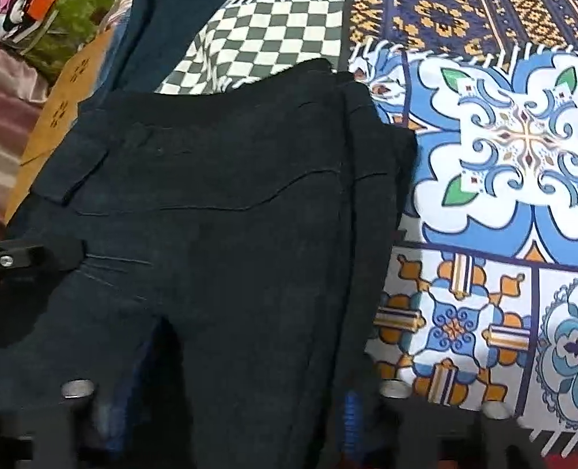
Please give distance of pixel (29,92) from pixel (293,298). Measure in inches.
76.1
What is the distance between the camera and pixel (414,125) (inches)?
6.8
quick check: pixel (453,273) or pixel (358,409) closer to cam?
pixel (358,409)
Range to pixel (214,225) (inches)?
5.7
